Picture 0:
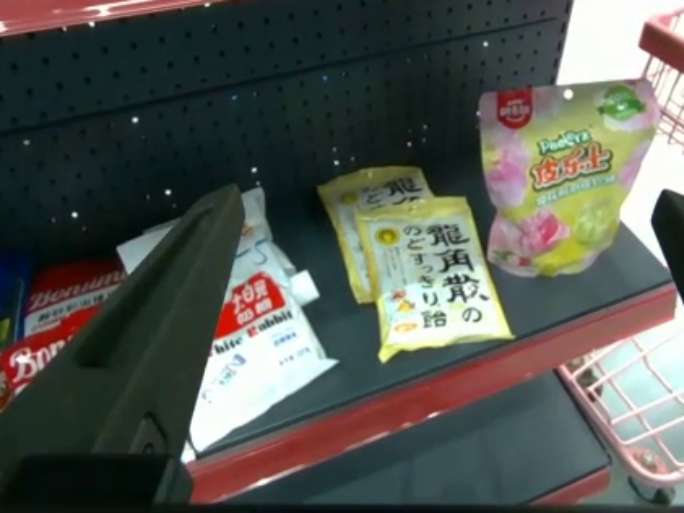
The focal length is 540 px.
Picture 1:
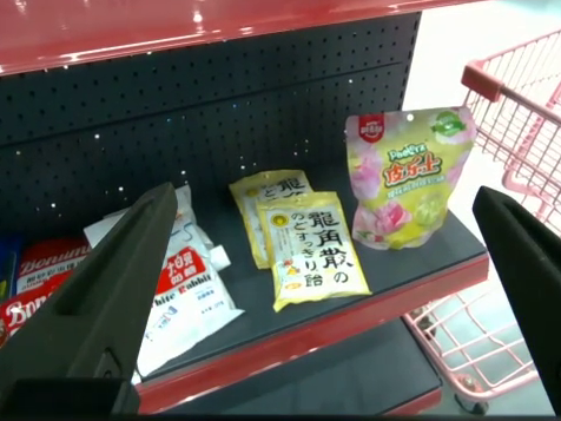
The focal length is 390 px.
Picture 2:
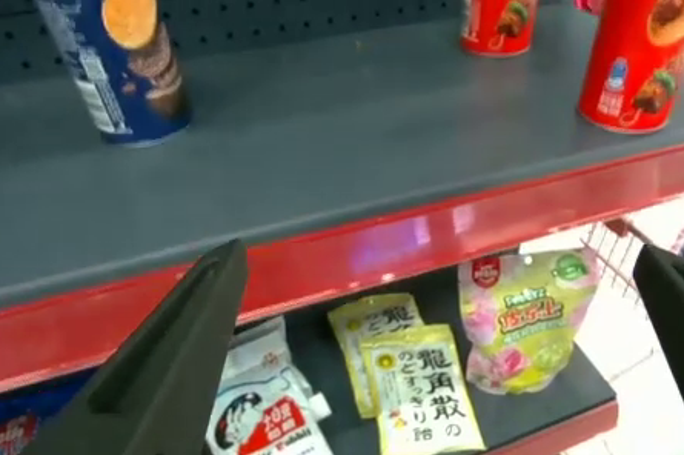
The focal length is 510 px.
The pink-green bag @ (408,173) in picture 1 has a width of 6.1 inches.
